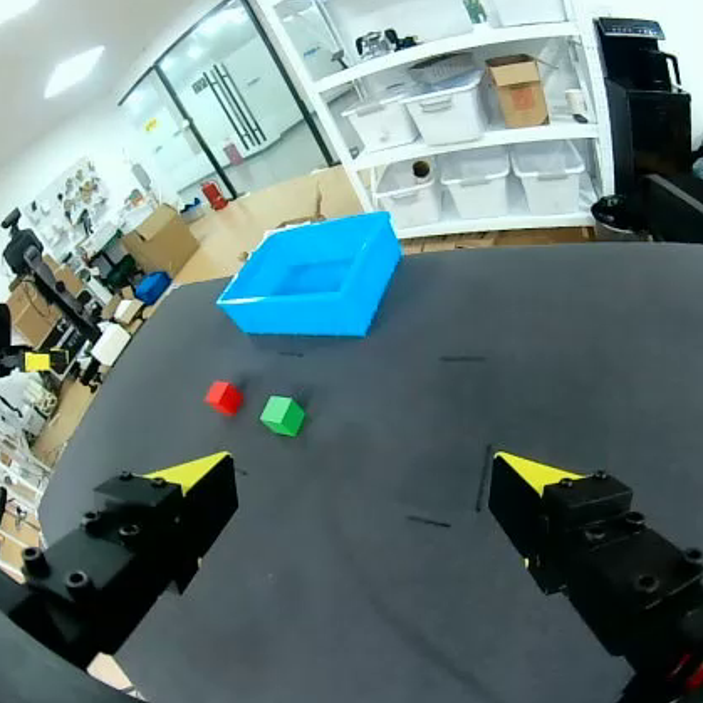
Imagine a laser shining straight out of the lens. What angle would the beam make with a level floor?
around 42°

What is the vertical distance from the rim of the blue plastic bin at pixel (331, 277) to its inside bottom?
around 7 cm

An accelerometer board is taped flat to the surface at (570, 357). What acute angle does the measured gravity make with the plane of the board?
around 90°

